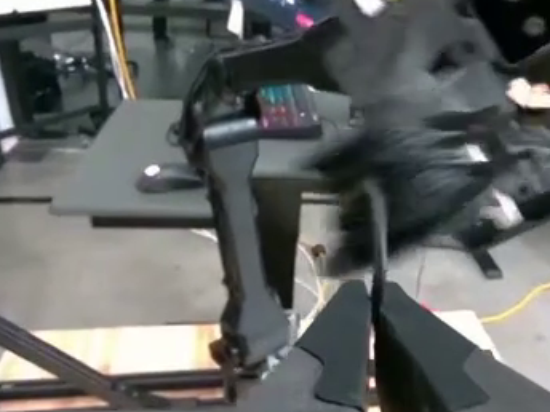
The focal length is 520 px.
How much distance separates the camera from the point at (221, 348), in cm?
69.2cm, roughly.
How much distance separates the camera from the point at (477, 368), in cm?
6.5cm, roughly.
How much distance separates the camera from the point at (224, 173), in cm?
59.4cm, roughly.
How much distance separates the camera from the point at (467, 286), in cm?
224.6cm, roughly.
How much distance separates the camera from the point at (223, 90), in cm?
54.4cm, roughly.
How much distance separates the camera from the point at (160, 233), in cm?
255.3cm, roughly.
